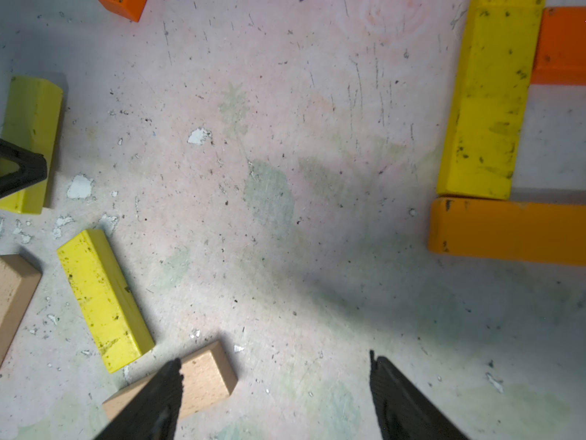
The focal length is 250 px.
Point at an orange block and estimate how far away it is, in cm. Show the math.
Pixel: (541, 233)
Edges: (522, 260), (527, 203)
Size in pixels = √((527 - 522)² + (260 - 203)²) = 57 px
Real size ≈ 2.7 cm
Distance from the camera = focal length · real size / size in pixels = 250 · 2.7 / 57 = 11.8 cm
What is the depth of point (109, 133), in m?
0.186
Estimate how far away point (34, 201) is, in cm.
18.2
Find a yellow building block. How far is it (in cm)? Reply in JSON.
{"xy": [33, 106], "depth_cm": 16.8}
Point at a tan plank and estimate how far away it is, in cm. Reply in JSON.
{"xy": [2, 303], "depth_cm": 18.4}
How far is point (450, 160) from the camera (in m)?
0.131
